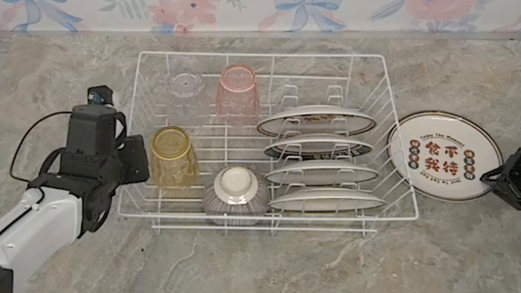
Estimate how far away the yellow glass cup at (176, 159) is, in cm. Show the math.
Endpoints: (176, 127), (176, 191)
Actual size ≈ 10.3 cm
Size in the image = 191 - 127 = 64 px
Focal length ≈ 580 px
Depth = focal length * actual size / size in the image = 580 * 10.3 / 64 = 93.3 cm
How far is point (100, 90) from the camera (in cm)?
83.7
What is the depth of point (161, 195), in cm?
97.2
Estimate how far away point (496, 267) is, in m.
0.915
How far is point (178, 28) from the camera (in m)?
1.258
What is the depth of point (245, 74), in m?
1.029
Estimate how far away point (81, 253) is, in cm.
92.9
